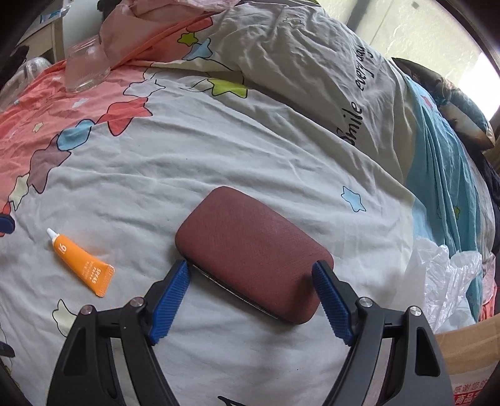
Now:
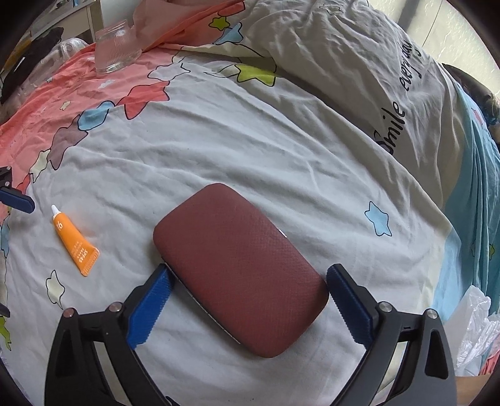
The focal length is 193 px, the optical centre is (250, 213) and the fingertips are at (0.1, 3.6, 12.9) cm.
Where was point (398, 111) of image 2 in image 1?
[356, 109]
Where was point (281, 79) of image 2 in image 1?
[252, 91]
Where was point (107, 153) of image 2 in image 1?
[99, 170]
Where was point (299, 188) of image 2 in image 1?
[289, 182]
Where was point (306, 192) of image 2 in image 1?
[294, 185]
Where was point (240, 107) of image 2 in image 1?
[222, 118]
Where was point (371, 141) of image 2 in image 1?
[336, 137]
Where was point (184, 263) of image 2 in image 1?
[212, 259]
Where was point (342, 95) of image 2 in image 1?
[307, 100]
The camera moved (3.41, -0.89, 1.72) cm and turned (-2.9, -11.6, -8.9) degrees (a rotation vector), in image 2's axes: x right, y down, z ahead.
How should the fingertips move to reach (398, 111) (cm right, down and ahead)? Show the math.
Match in image 1: (356, 109)
Lens distortion: too large to triangulate
Depth ≈ 13.4 cm
Right of the camera ≈ 15.5 cm
Down from the camera ≈ -10.7 cm
From the fingertips = (right, down, depth) - fingertips = (15.5, -10.7, 13.4) - (0.1, 3.6, 12.9) = (15.4, -14.3, 0.5) cm
If I closed now, would that point be between the fingertips? no
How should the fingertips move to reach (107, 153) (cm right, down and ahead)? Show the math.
Match in image 1: (99, 170)
Lens distortion: too large to triangulate
Depth ≈ 13.7 cm
Right of the camera ≈ -13.5 cm
Down from the camera ≈ -5.7 cm
From the fingertips = (right, down, depth) - fingertips = (-13.5, -5.7, 13.7) - (0.1, 3.6, 12.9) = (-13.6, -9.3, 0.8) cm
If I closed now, would that point be between the fingertips? no
